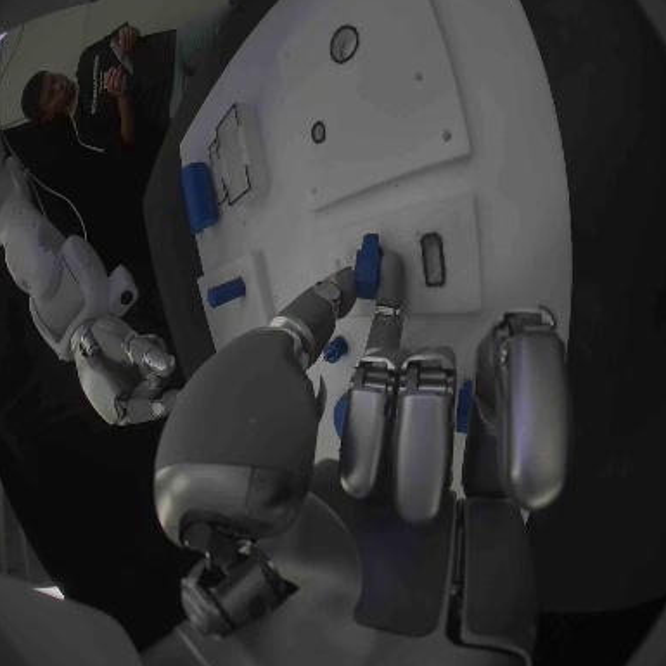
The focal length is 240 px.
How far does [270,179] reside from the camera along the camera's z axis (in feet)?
0.56

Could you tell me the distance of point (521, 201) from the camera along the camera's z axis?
8.4cm

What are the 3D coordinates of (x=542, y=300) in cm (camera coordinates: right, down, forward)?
(10.5, -1.3, 9.0)

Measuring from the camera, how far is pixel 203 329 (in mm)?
355

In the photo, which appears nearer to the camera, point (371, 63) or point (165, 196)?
point (371, 63)

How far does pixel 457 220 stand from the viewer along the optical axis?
0.10 meters

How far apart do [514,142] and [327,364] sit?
179 mm

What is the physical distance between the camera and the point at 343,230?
140mm

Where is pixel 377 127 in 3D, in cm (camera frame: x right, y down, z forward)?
(2.4, -8.8, 10.6)

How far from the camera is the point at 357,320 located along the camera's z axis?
0.17m

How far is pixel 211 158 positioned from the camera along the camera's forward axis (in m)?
0.19

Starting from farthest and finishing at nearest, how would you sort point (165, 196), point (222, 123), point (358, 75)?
point (165, 196) > point (222, 123) > point (358, 75)

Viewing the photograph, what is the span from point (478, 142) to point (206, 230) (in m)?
0.28

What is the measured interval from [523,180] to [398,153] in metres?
0.06

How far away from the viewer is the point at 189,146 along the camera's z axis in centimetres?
22.9

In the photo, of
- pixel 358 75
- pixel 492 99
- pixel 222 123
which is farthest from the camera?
pixel 222 123

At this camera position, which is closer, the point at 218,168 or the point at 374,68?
the point at 374,68

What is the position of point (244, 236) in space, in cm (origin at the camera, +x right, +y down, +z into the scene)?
(-8.6, -7.6, 21.4)

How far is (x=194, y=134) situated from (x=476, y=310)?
32.4 centimetres

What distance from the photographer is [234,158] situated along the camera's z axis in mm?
166

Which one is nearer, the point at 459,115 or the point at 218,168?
the point at 459,115

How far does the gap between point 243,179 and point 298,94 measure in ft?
0.22

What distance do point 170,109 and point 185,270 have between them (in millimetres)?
851
